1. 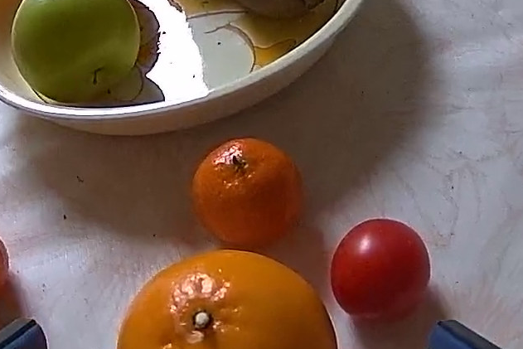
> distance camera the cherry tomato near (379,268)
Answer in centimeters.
It's 17.9cm away.
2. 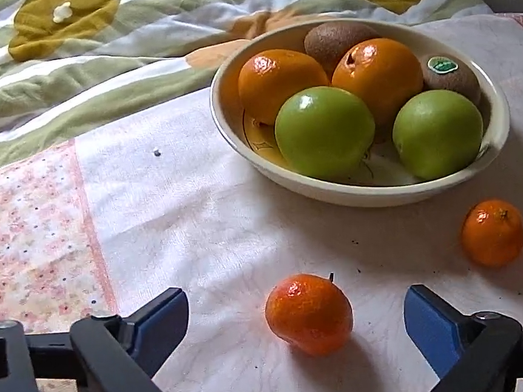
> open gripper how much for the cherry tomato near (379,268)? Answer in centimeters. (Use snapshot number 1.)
Maybe 3.1cm.
